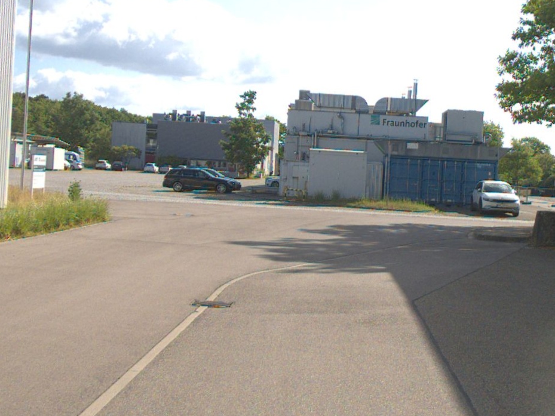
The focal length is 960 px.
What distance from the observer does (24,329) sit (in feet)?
30.7

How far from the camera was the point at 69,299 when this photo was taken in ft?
37.9

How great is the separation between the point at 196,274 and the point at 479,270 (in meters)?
4.74

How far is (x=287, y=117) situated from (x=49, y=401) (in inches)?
2065

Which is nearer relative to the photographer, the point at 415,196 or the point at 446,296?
the point at 446,296

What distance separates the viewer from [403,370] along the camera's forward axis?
7767mm

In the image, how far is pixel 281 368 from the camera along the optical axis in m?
7.92

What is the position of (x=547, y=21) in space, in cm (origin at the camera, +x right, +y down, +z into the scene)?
(874, -575, 3058)

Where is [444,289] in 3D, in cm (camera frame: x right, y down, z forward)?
(230, 107, 1322)

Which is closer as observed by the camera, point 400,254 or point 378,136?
point 400,254

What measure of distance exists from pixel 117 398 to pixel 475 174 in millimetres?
46772

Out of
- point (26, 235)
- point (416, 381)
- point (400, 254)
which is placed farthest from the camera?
point (400, 254)

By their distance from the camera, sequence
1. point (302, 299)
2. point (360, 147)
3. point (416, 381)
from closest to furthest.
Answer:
point (416, 381), point (302, 299), point (360, 147)

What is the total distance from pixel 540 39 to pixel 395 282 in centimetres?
2360

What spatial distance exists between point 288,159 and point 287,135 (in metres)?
1.38

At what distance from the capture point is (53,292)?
39.5 feet

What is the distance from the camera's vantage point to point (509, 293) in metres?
12.9

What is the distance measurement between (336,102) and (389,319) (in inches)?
1922

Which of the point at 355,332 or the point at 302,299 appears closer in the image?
the point at 355,332

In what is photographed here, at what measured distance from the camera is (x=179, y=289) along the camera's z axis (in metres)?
13.1

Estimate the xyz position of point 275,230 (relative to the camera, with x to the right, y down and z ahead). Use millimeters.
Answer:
(-34, 550, 24586)

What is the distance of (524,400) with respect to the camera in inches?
272

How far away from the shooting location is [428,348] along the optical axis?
8778mm
